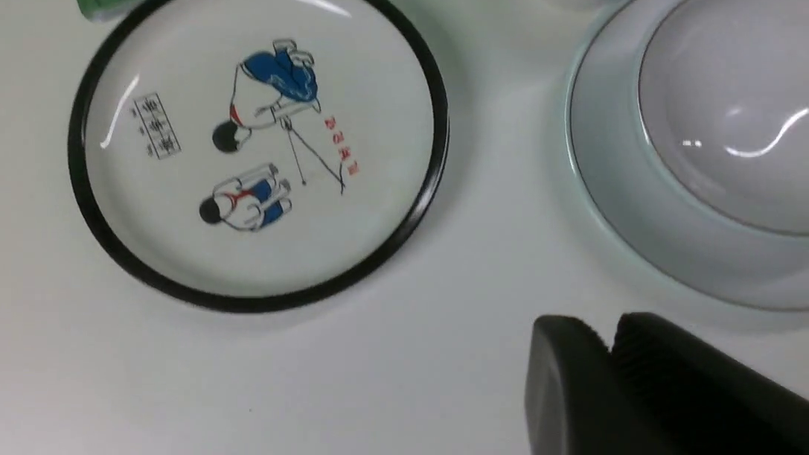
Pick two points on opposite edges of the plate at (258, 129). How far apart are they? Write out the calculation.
Real size ≈ 18.6 cm
Edges: (68, 137), (447, 137)
Apparent size = 447 - 68 = 379 px
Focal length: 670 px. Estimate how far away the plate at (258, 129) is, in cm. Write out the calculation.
Depth = focal length * real size / apparent size = 670 * 18.6 / 379 = 32.9 cm
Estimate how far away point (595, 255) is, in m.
0.328
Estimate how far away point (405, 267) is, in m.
0.331
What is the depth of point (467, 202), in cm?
33.8
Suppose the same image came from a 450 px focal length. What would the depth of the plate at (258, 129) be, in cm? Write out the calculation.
Depth = focal length * real size / apparent size = 450 * 18.6 / 379 = 22.1 cm
